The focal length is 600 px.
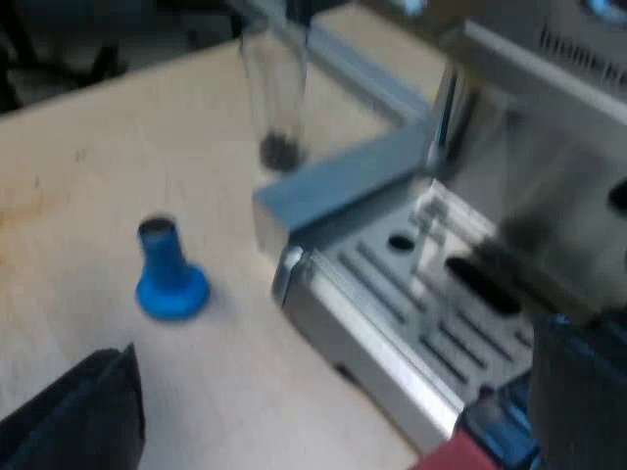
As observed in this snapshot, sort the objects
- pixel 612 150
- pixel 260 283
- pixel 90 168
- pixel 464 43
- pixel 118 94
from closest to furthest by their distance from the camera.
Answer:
pixel 612 150
pixel 464 43
pixel 260 283
pixel 90 168
pixel 118 94

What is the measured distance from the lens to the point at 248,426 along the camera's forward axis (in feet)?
1.207

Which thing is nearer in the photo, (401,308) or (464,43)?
(464,43)

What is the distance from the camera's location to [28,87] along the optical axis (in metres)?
2.020

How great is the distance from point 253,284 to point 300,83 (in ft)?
0.540

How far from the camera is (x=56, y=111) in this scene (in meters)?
0.600

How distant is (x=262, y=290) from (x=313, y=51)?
313 mm

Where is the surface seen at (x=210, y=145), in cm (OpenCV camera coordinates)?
(-10.6, -9.4, 56.4)

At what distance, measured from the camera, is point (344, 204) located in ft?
1.421

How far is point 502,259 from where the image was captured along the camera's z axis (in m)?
0.389

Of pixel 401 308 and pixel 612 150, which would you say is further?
pixel 401 308

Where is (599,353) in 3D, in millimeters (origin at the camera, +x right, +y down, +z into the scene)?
(41, 16, 90)

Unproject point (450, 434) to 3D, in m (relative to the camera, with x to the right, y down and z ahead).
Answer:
(0.066, 0.098, 0.312)

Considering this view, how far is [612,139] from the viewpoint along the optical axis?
0.583 feet

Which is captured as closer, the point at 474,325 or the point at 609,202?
the point at 609,202

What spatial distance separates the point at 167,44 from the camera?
7.192 ft

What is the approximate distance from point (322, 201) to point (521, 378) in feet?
0.798

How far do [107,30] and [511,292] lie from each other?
2.256 m

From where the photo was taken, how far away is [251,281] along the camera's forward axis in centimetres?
44.9

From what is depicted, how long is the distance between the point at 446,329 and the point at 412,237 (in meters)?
0.076

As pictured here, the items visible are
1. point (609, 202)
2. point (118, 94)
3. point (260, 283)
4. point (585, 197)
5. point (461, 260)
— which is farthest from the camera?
point (118, 94)

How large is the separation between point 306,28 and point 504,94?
491 millimetres

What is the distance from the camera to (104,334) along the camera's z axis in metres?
0.415
